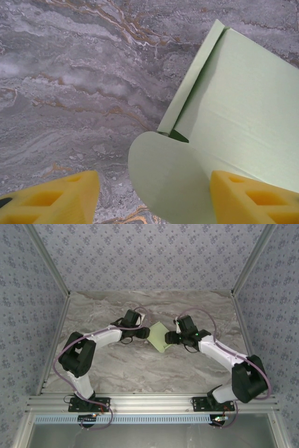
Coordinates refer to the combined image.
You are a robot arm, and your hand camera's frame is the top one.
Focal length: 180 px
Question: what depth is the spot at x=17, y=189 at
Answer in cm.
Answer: 13.1 centimeters

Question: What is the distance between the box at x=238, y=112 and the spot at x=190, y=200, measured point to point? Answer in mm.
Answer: 59 millimeters

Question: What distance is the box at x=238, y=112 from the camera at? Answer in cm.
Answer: 11.2 centimeters

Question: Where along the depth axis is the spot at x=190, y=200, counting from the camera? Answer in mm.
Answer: 91 millimeters

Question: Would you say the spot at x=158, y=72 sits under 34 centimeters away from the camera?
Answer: yes

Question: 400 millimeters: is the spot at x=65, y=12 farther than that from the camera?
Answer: no

